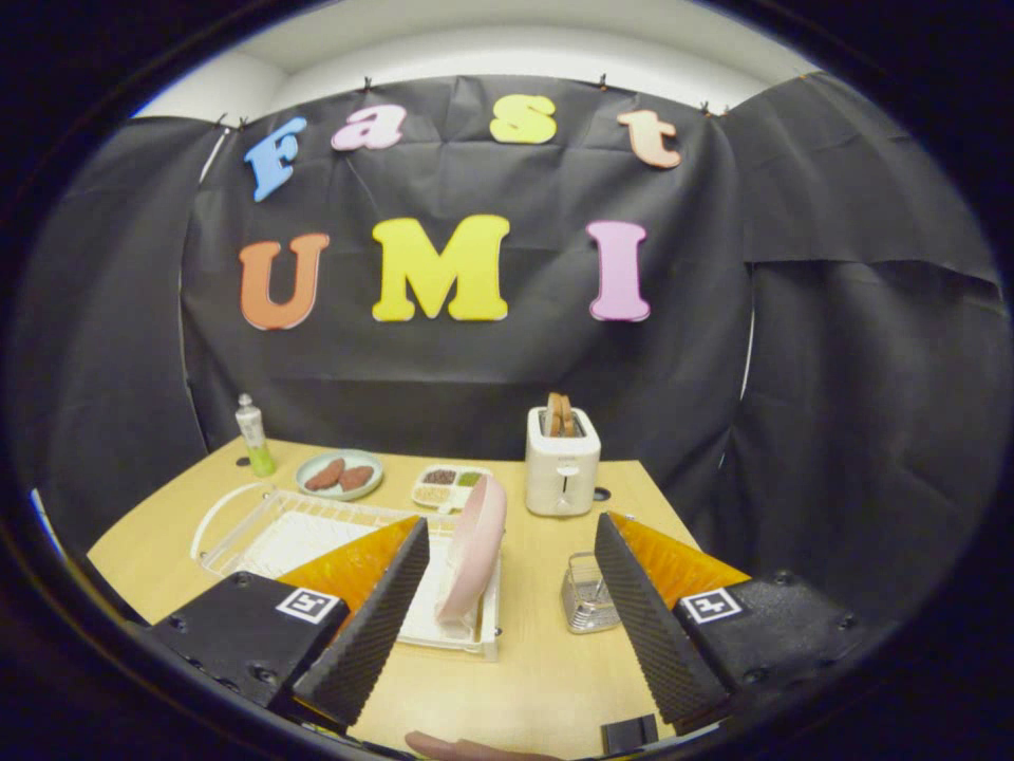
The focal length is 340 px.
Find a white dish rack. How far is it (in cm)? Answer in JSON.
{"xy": [298, 526], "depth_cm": 44.8}
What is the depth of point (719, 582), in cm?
7.5
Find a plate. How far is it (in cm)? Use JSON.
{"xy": [354, 458], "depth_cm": 73.9}
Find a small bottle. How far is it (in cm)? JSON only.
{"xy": [250, 415], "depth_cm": 55.8}
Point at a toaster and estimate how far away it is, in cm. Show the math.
Location: (561, 456)
Edges: (525, 461), (598, 461)
Apparent size = 598 - 525 = 73 px
Actual size ≈ 12.4 cm
Depth = focal length × actual size / apparent size = 340 × 12.4 / 73 = 57.8 cm
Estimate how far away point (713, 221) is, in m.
0.765
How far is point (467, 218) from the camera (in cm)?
74.9
